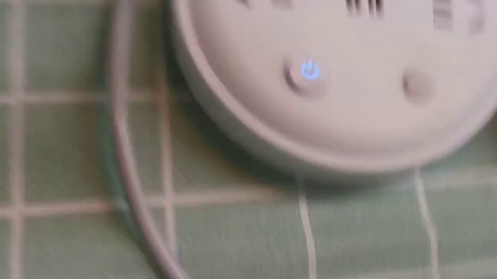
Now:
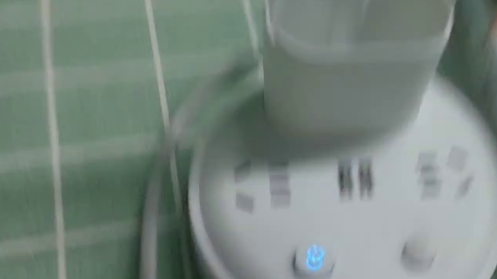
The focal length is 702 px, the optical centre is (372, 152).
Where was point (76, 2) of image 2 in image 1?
out of view
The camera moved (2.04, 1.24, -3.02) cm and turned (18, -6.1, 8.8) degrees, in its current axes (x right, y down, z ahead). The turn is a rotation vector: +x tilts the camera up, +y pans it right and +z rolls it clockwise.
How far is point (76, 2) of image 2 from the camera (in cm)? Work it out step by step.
In image 1: out of view, so can't triangulate
Depth ≈ 35.6 cm
